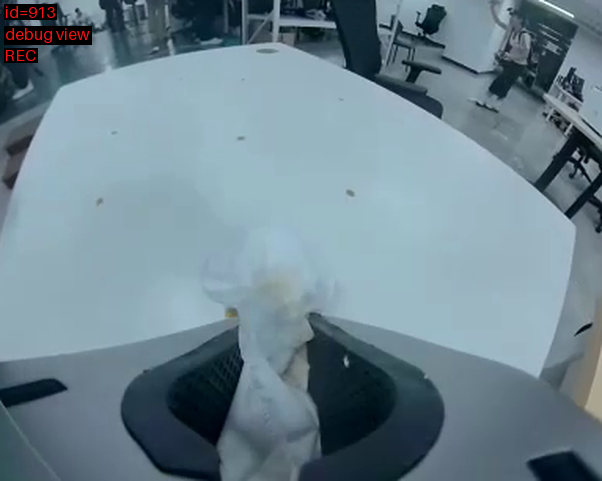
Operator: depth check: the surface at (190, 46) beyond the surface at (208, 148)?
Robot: Yes.
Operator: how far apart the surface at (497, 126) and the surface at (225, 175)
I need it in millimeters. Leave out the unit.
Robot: 3599
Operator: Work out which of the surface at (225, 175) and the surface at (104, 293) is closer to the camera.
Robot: surface at (104, 293)
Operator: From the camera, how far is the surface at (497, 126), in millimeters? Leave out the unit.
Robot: 2327
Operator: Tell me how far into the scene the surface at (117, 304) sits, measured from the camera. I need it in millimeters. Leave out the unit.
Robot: 131
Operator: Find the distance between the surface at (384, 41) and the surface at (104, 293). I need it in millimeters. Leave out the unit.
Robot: 4178
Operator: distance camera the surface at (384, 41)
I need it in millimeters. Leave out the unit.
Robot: 2716
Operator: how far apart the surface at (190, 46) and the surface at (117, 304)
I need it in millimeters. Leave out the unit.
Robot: 3284
